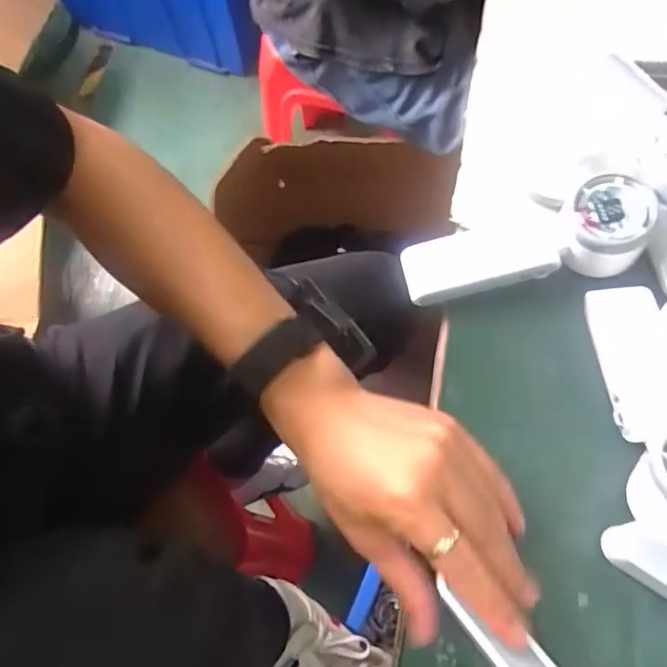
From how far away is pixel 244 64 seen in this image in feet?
5.188

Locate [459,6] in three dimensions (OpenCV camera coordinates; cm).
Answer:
(15.4, -40.0, 68.1)

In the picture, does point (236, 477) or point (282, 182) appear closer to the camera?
point (236, 477)

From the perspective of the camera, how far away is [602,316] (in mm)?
380

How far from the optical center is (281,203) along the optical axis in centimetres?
106.3

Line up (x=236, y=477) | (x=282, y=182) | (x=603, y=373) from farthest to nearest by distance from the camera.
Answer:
(x=282, y=182)
(x=236, y=477)
(x=603, y=373)

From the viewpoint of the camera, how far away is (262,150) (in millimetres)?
882

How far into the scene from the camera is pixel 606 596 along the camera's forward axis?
331mm

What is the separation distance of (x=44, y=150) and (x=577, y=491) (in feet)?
1.252

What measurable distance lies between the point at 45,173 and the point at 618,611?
426 mm

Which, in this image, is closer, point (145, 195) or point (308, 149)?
point (145, 195)

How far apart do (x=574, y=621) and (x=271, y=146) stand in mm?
743

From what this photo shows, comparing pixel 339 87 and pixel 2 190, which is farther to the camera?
pixel 339 87

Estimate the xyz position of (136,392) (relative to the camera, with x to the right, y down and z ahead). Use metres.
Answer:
(-0.195, 0.059, 0.563)

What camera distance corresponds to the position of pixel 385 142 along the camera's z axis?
0.842 meters

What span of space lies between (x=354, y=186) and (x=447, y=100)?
0.854ft

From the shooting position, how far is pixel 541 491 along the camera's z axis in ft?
1.172

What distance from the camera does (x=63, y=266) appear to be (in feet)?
4.739

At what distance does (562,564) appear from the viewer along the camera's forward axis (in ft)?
1.122

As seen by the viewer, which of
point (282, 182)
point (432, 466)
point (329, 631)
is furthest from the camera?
point (282, 182)

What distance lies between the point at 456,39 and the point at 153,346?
516mm

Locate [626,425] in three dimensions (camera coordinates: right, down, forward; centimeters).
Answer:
(18.4, 5.8, 34.7)

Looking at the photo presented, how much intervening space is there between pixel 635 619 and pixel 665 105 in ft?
1.139
